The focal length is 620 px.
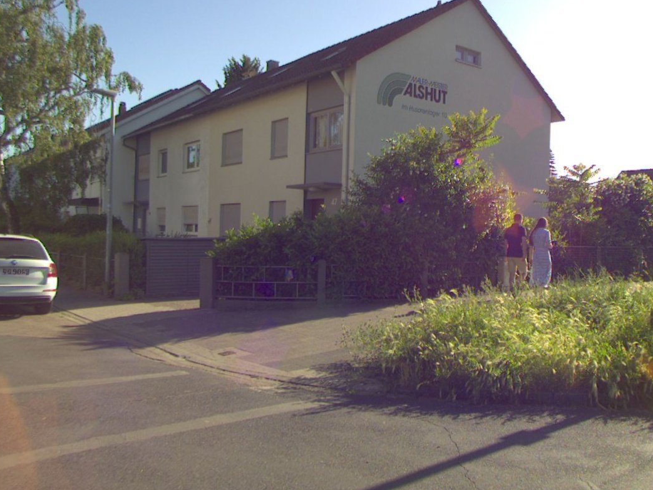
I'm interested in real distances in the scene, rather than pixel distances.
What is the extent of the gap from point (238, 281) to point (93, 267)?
5063mm

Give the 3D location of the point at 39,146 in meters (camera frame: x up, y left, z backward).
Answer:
(3.85, 11.61, -25.30)

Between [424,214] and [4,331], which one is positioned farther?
[424,214]

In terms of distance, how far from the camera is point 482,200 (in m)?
13.9

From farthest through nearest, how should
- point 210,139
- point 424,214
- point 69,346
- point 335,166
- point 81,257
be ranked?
point 210,139
point 335,166
point 81,257
point 424,214
point 69,346

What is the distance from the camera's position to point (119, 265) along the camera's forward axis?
14.1 m

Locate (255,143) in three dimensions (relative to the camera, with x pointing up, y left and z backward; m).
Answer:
(3.58, 2.60, -22.88)

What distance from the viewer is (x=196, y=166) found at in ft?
90.0

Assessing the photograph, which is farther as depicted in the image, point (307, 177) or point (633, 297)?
point (307, 177)

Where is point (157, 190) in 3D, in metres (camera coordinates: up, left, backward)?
(2.61, 8.33, -30.75)

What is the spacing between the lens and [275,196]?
21752mm

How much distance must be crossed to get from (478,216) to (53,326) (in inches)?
348

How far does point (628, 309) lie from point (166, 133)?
2533cm

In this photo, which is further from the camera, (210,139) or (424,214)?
(210,139)

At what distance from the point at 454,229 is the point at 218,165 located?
566 inches

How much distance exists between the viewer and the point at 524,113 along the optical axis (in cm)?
2294

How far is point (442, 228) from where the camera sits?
1310 cm

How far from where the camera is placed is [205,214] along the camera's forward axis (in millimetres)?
26365

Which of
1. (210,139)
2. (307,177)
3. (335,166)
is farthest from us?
(210,139)

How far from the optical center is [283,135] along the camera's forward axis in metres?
21.6

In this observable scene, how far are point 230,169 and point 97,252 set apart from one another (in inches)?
379

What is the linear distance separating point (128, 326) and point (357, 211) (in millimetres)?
4912

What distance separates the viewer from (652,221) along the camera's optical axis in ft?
63.2
